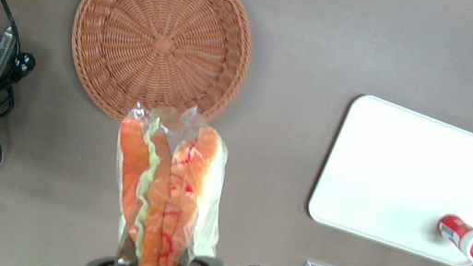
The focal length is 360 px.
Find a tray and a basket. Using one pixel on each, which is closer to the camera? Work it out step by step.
Tray: at (401, 181), depth ≈ 69.6 cm
Basket: at (161, 36), depth ≈ 61.9 cm
Depths: 61.9 < 69.6
Closer: basket
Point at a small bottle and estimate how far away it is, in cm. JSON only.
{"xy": [467, 237], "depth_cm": 65.2}
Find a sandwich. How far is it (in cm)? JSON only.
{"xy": [165, 213], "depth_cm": 13.8}
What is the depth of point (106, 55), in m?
0.622
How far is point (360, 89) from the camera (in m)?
0.667
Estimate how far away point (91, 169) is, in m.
0.672
